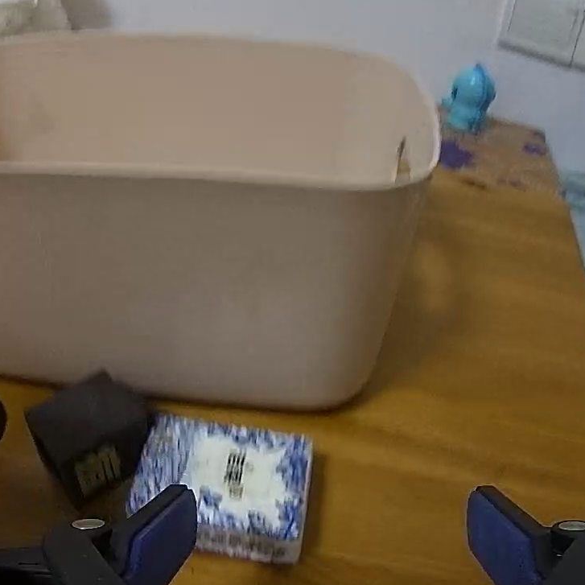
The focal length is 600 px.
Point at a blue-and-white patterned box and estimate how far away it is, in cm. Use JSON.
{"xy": [232, 486], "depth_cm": 20.9}
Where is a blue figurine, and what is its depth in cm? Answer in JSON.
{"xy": [470, 96], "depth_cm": 55.7}
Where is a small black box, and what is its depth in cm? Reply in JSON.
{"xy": [92, 430], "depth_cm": 20.9}
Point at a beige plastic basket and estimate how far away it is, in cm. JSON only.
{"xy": [120, 277], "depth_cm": 20.1}
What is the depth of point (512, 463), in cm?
26.2
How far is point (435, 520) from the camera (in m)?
0.234
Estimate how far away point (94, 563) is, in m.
0.079
